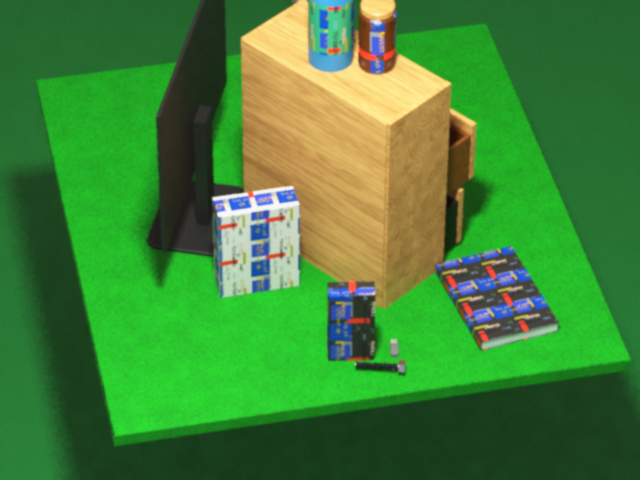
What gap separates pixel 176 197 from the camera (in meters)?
5.399

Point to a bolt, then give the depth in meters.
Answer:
(387, 366), 5.317 meters

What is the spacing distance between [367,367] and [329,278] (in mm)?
282

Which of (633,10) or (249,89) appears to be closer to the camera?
(249,89)

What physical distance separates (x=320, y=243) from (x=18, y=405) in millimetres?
999

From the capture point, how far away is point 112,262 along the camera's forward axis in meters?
5.564

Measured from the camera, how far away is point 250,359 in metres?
5.353

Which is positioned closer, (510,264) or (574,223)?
(510,264)

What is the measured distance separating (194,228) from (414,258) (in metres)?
0.481

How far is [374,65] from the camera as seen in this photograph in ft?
17.223

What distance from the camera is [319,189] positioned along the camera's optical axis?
17.759ft

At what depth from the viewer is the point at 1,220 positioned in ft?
21.709

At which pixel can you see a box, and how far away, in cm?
[350,320], 528.0 cm

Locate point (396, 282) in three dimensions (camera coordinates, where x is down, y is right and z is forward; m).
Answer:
(0.084, 0.152, 5.447)

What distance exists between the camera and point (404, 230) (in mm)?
5376

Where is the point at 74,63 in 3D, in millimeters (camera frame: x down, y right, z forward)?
(-455, -633, 7082)

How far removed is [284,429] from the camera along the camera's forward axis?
6.090 meters

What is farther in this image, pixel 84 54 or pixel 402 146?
pixel 84 54

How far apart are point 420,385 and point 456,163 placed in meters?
0.462
